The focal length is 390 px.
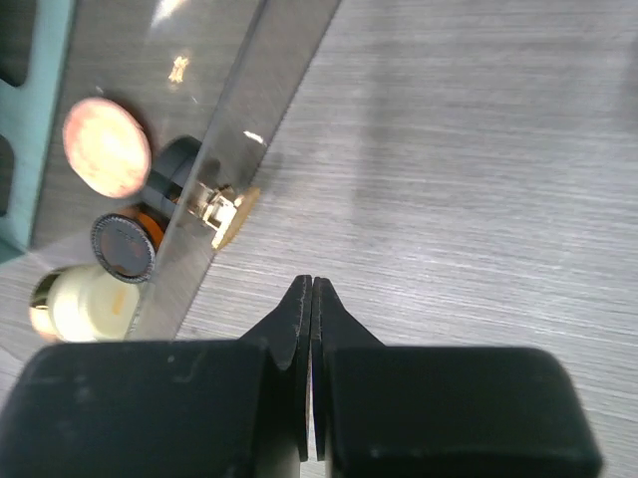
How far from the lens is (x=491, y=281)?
0.675ft

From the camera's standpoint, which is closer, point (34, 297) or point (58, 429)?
point (58, 429)

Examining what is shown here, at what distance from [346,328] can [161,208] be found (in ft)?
0.463

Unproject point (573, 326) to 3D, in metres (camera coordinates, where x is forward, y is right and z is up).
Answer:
(0.200, 0.131, -0.045)

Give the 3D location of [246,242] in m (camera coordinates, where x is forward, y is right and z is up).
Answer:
(0.245, -0.046, -0.002)

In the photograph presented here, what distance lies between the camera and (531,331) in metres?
0.208

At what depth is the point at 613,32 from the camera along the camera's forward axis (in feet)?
0.513

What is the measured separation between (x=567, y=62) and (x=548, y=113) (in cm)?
2.1

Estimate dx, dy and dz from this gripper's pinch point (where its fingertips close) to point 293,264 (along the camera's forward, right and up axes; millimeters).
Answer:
(91, -14, 2)

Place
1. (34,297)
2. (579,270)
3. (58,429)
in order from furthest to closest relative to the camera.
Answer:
(34,297) > (579,270) > (58,429)

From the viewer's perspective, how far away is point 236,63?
208mm

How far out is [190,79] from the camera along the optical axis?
8.63 inches

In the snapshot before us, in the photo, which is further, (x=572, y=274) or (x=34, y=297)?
(x=34, y=297)

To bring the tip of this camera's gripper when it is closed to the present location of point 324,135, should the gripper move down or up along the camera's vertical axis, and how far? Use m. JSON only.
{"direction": "up", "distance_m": 0.073}

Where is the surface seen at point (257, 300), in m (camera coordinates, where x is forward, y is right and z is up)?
(0.258, -0.042, -0.041)

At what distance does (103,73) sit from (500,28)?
0.222 meters

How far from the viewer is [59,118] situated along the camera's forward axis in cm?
25.6

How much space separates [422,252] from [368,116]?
0.255 ft

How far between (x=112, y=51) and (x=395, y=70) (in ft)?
0.550

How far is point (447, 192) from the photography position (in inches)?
7.78

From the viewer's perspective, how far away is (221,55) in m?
0.210

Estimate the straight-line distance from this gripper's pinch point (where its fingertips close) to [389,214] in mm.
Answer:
79

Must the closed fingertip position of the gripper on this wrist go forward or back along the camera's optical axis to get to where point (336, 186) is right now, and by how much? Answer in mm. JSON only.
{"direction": "forward", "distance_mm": 65}

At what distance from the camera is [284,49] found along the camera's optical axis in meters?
0.198

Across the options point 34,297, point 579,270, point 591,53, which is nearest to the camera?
point 591,53

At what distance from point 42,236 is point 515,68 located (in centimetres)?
33.9

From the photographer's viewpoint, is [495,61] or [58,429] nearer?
[58,429]
